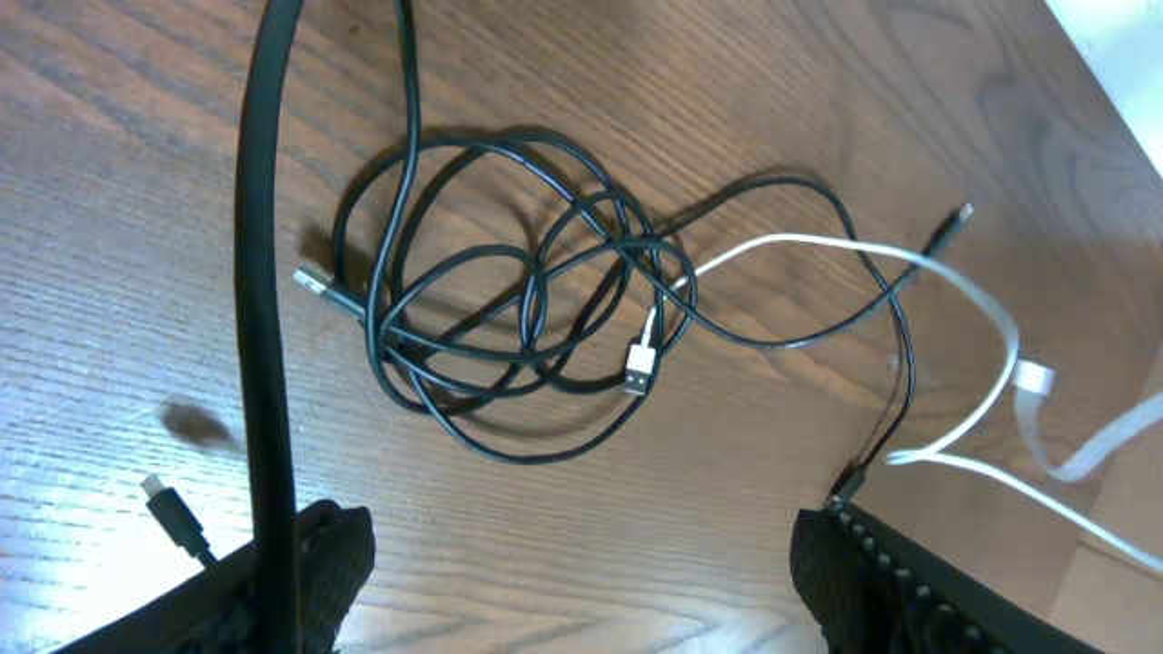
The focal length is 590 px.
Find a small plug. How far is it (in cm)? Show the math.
Position in the image: (640, 362)
Edge pixels: (635, 392), (644, 346)
Size in pixels = sqrt((644 - 635)^2 + (392 - 346)^2) = 47 px
True size: about 2.7 cm
Distance = focal length * true size / size in pixels = 590 * 2.7 / 47 = 33.9 cm
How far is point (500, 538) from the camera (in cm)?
31.7
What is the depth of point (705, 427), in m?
0.37
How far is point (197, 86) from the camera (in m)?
0.21
